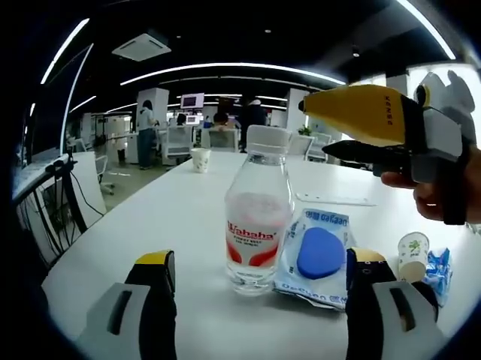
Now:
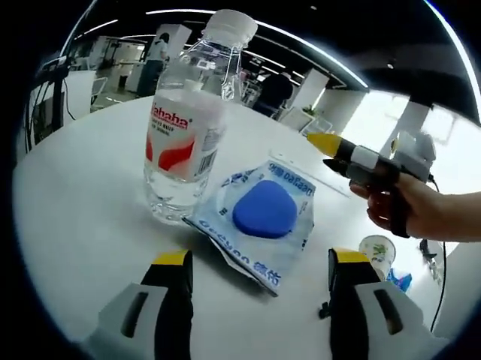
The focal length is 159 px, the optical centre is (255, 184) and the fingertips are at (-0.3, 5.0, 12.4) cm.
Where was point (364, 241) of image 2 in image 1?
[401, 243]
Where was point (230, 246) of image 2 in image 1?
[309, 293]
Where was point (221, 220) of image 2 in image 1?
[293, 277]
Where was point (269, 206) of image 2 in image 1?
[321, 250]
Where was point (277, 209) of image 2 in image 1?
[327, 248]
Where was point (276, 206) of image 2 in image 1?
[325, 247]
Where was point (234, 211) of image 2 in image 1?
[298, 265]
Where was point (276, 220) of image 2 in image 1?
[331, 258]
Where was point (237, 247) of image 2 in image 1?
[313, 292]
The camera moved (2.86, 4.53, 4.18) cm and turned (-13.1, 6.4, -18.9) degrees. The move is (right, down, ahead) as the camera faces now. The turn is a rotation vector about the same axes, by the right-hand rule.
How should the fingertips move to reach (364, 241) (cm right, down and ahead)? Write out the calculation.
Match in image 1: (401, 243)
Lens distortion: too large to triangulate
Depth ~ 17.5 cm
Right of the camera ~ 15.4 cm
Down from the camera ~ 8.1 cm
From the fingertips = (right, down, depth) - fingertips = (15.4, 8.1, 17.5) - (-0.3, 5.0, 12.4) = (15.7, 3.1, 5.1) cm
Between the fingers? no
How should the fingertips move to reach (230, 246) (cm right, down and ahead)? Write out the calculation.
Match in image 1: (309, 293)
Lens distortion: too large to triangulate
Depth ~ 12.9 cm
Right of the camera ~ -2.2 cm
Down from the camera ~ 5.4 cm
From the fingertips = (right, down, depth) - fingertips = (-2.2, 5.4, 12.9) - (-0.3, 5.0, 12.4) = (-1.9, 0.4, 0.5) cm
Between the fingers? yes
